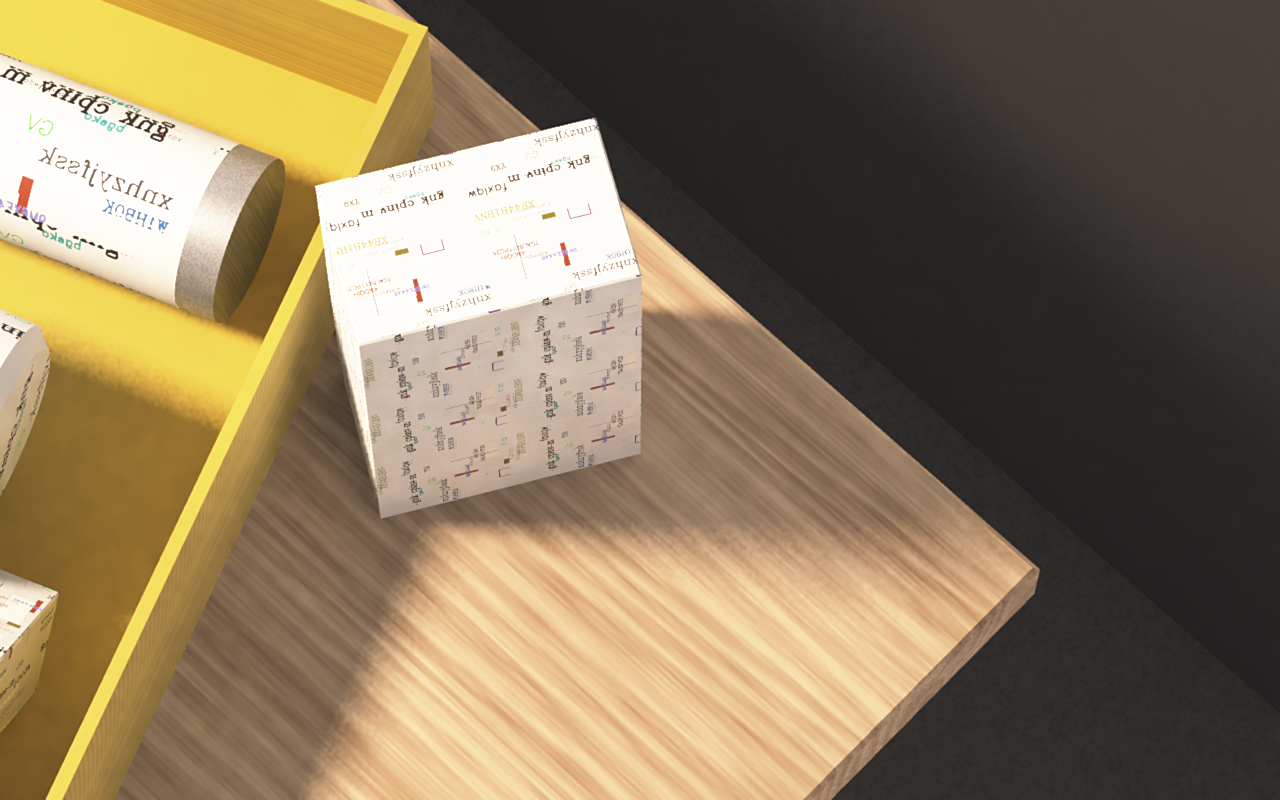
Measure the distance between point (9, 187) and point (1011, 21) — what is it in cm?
53.1

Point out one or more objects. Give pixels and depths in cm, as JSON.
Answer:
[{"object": "box", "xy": [486, 316], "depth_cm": 163.3}]

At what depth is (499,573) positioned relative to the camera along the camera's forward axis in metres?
1.77

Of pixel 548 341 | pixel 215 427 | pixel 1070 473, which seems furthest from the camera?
pixel 1070 473

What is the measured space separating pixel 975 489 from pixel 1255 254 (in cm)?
45.6

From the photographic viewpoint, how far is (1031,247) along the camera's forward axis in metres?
2.29

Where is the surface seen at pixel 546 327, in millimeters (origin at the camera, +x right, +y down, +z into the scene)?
(-31, -24, 1655)

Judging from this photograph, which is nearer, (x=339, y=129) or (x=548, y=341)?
(x=548, y=341)

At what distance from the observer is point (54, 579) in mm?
1767

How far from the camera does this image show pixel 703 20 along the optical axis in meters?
2.40

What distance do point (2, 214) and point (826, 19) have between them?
60.5 centimetres

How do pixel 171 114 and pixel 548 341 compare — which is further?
pixel 171 114

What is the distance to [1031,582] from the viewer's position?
1780 mm

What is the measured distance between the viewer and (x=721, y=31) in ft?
7.84

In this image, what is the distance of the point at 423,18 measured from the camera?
8.654 feet

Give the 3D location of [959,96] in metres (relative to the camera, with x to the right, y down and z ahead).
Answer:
(0.144, -0.137, 2.224)

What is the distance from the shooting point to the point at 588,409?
173.4 cm

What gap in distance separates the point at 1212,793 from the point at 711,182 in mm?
406
